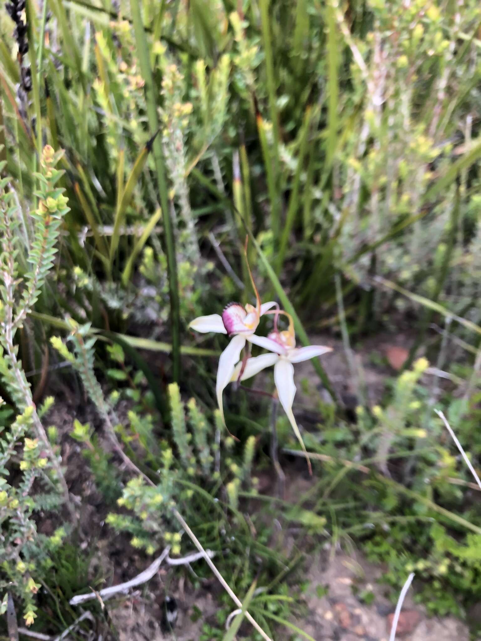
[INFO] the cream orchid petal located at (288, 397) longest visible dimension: 5.4 cm
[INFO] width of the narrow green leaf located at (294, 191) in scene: 0.4 cm
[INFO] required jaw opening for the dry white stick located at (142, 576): 0.5 cm
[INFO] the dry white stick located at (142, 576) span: 8.3 cm
